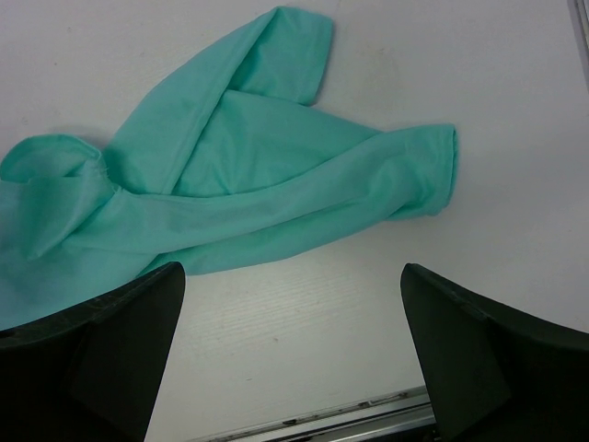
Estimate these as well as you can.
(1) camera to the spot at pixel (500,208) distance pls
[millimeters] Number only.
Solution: 363
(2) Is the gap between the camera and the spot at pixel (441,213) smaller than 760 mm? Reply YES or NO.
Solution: YES
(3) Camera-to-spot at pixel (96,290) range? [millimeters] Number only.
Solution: 366
